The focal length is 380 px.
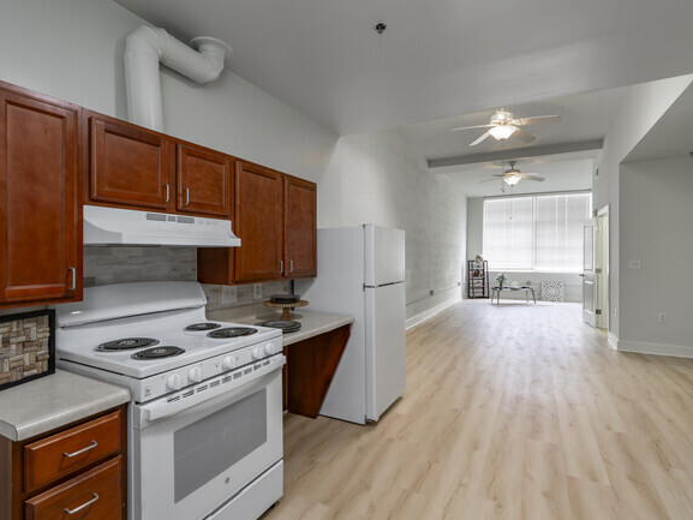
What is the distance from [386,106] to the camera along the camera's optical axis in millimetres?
3320

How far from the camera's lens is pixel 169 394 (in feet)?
4.79

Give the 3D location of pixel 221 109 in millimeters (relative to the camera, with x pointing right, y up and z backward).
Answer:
(-878, 1055, -2699)

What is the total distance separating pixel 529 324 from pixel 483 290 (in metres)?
4.26

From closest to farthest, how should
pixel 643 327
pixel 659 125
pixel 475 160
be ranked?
1. pixel 659 125
2. pixel 643 327
3. pixel 475 160

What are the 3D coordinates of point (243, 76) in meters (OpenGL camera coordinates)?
(-0.76, 1.36, -2.84)

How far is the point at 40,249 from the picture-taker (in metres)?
1.45

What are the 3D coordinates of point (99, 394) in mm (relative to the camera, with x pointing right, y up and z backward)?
(-863, -469, -1338)

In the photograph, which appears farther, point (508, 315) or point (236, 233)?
point (508, 315)

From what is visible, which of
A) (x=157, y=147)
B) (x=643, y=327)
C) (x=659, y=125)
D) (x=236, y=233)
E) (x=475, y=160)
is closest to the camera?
(x=157, y=147)

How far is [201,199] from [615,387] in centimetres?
409

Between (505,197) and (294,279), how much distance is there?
390 inches

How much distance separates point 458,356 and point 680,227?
10.2 feet

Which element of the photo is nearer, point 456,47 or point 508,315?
point 456,47

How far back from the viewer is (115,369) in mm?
1447

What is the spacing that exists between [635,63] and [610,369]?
10.5ft

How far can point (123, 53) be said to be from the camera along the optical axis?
2.07m

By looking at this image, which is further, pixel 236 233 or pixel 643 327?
pixel 643 327

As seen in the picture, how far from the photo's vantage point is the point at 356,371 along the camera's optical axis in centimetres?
303

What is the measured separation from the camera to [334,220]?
405 centimetres

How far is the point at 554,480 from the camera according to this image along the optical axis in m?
2.25

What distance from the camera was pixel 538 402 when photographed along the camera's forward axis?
3.39 m

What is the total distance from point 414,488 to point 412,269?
185 inches
